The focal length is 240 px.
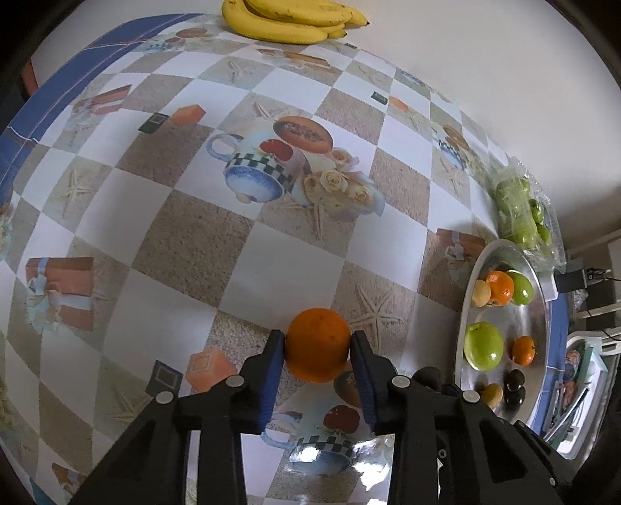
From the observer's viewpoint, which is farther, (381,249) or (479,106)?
(479,106)

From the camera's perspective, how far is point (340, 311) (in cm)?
15.7

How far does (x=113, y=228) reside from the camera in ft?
0.394

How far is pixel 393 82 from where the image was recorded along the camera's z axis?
25.0cm

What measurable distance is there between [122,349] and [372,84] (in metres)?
0.371

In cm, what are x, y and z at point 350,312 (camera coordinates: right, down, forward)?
(2.4, 2.7, 15.9)

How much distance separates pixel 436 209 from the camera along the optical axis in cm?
20.7

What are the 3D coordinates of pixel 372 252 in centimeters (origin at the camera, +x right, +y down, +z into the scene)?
(4.3, -1.5, 17.4)

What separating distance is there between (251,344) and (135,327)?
0.251 ft

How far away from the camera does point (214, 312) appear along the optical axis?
0.437ft

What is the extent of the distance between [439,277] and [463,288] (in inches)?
1.43

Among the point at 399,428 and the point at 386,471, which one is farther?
the point at 386,471

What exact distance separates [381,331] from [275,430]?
10.0 centimetres

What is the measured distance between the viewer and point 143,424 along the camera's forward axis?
1.95 inches

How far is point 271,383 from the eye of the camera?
86 mm

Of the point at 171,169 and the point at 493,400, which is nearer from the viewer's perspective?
the point at 171,169

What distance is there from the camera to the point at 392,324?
0.167 meters

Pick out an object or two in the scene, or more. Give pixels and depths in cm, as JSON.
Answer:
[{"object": "large orange", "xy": [316, 361], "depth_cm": 11.3}]
